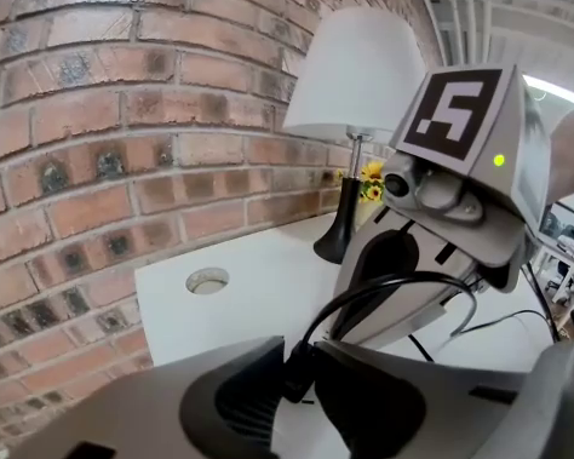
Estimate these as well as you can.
does the camera sit more than 62 centimetres from the surface at (211, 176)
no
Determine whether the surface at (153, 237) is positioned at a distance of less than 16 centimetres from the camera.
no
Which object lies further away from the lens, the surface at (302, 202) or the surface at (304, 86)?
the surface at (302, 202)
Now determine: the surface at (223, 127) or the surface at (361, 127), which is farther from the camera?
the surface at (223, 127)
In this picture, how far from the camera is the surface at (144, 139)?
19.6 centimetres
